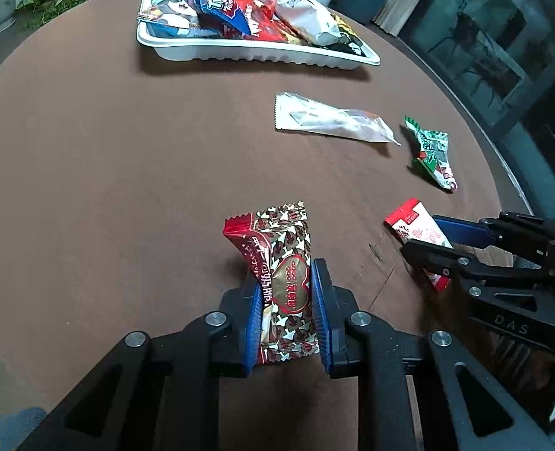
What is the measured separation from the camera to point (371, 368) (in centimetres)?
5.9

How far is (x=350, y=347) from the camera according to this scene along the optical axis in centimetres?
7.3

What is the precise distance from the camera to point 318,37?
0.954 ft

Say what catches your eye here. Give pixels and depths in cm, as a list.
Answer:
- gold heart (285,269): 11.5 cm

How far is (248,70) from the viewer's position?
275mm

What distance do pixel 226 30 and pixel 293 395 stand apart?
34.5 centimetres

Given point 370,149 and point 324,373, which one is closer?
point 324,373

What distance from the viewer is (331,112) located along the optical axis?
0.263 m

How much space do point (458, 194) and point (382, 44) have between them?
0.427 m

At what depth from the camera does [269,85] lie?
0.272m

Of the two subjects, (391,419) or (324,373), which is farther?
(324,373)

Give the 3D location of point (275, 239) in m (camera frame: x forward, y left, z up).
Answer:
(0.115, 0.001, -0.006)

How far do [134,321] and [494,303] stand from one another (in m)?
0.210

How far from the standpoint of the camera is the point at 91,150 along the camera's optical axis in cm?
17.6

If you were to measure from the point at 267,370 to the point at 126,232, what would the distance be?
12.9cm

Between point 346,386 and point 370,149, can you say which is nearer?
point 346,386

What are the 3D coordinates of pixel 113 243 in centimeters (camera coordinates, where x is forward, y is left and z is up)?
(15.6, 11.0, -1.5)

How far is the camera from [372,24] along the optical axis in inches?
81.83
